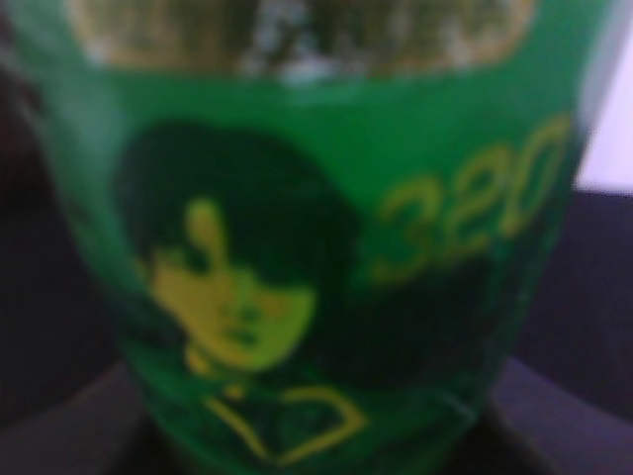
Operator: From this vantage point, how far off is the spot at pixel (17, 278) in cm?
Robot: 17.0 cm
